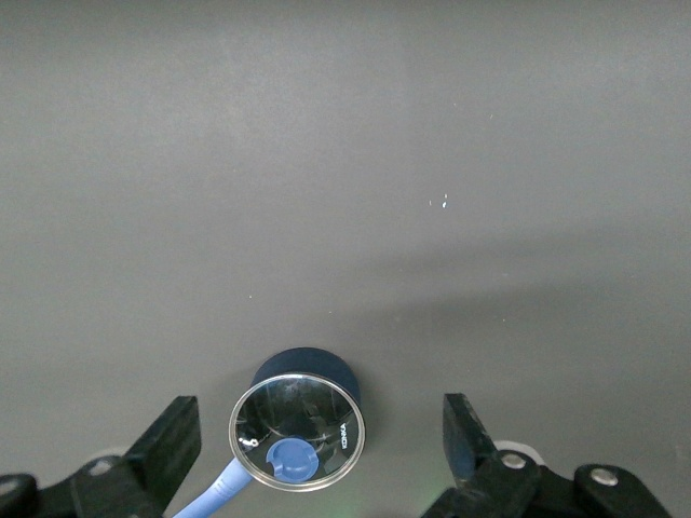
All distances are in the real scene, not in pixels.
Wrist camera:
Prompt: What's the length of the vector from point column 146, row 148 to point column 139, row 58?
Response: 10.5cm

Prompt: Camera distance of point column 293, row 481?
Response: 49.5cm

Prompt: Who's farther from the camera here, point column 171, row 498 or point column 139, row 58?
Response: Point column 139, row 58

